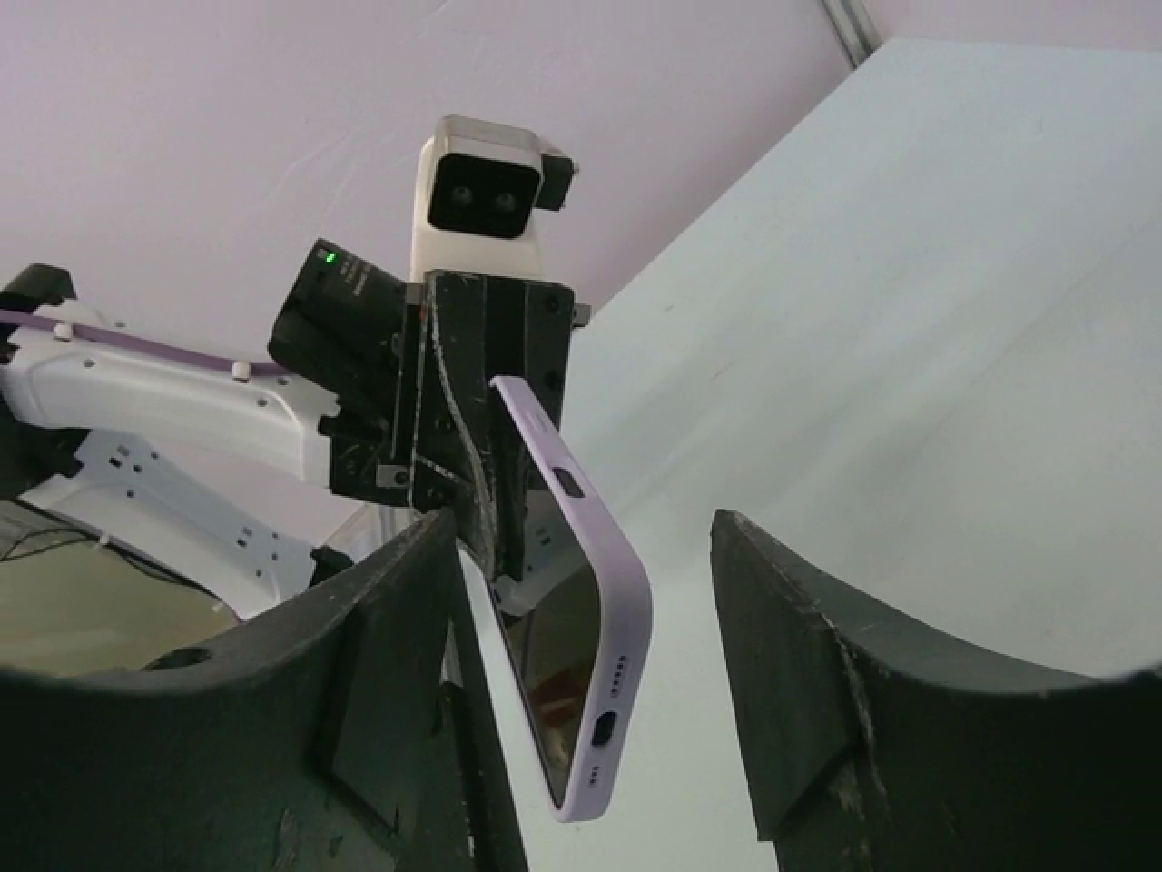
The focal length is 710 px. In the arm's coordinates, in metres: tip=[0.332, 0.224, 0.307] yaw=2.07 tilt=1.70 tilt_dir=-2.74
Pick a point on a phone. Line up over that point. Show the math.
Phone: pixel (578, 644)
Going straight down, the gripper lands at: (620, 554)
Offset right in the picture ≈ -0.021 m
Offset up in the picture ≈ -0.008 m
Picture right, in the arm's axes = (cos(yaw), sin(yaw)) = (cos(2.07), sin(2.07)) = (-0.479, 0.878)
Picture up, in the arm's axes = (-sin(yaw), cos(yaw)) = (-0.878, -0.479)
Move = offset right · picture right + offset up · picture up = -0.021 · (-0.479, 0.878) + (-0.008) · (-0.878, -0.479) = (0.017, -0.015) m
Target = tip + move = (0.332, 0.224) + (0.017, -0.015) = (0.349, 0.209) m
Distance to move = √(0.017² + (-0.015)²) = 0.023 m
Lined up before the move (within 0.02 m)? 0.023 ≥ 0.02, so no
